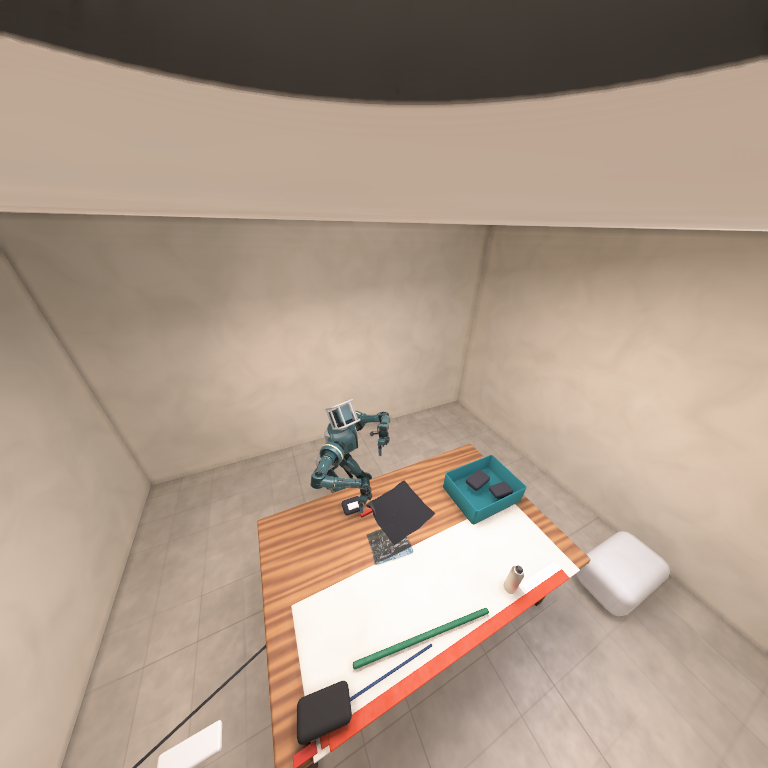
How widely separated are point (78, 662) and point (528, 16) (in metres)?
3.128

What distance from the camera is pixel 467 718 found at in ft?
5.317

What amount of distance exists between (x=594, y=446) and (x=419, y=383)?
2135 mm

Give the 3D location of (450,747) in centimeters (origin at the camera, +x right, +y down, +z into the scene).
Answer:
(37.7, 206.1, 152.9)

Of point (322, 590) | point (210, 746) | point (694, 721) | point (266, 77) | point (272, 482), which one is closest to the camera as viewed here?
point (266, 77)

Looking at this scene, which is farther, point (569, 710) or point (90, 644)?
point (90, 644)

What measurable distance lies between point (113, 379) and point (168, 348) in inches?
20.43

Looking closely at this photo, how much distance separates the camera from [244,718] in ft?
5.256

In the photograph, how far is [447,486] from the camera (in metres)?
2.074

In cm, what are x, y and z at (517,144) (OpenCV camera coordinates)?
(1.0, -1.8, 2.0)

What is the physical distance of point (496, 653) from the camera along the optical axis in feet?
6.134

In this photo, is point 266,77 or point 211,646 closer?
point 266,77

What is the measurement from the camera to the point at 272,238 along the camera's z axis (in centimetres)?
237.8

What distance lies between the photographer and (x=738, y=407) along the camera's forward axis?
5.856ft

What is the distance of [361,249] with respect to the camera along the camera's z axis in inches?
107.94

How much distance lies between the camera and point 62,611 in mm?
1647

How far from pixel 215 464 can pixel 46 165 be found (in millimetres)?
3837

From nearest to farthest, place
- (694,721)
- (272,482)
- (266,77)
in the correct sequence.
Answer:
(266,77), (694,721), (272,482)

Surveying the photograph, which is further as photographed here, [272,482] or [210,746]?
[272,482]

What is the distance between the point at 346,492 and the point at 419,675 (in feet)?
3.563

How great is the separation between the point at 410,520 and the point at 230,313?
7.777ft

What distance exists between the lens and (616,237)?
2.184 meters

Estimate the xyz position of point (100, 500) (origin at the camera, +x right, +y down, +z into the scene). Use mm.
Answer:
(-2280, 937, 2169)
